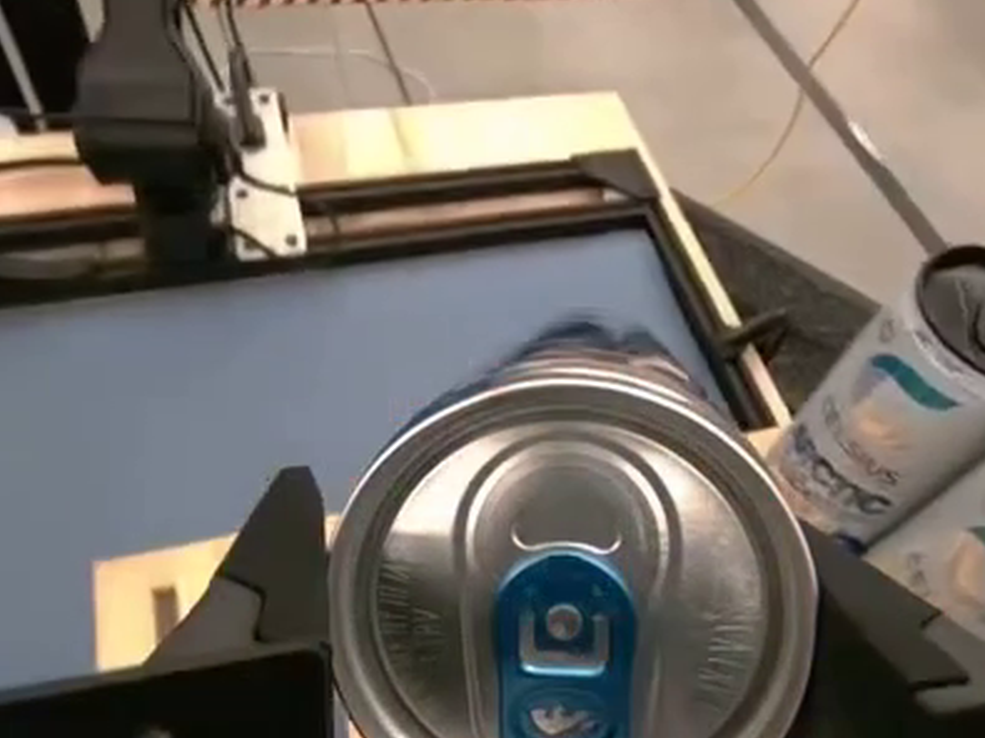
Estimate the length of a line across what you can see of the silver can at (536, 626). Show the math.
Actual size ≈ 5.2 cm
Opposite edges: (359, 730), (774, 487)
Size in the image = √((774 - 359)² + (730 - 487)²) = 481 px
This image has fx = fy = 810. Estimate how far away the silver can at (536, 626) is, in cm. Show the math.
Distance = focal length × actual size / size in the image = 810 × 5.2 / 481 = 8.8 cm
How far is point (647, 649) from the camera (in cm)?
8.7
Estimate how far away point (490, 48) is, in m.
2.156
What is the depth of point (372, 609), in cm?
9.0
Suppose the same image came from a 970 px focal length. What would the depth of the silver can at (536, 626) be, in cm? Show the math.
Distance = focal length × actual size / size in the image = 970 × 5.2 / 481 = 10.5 cm
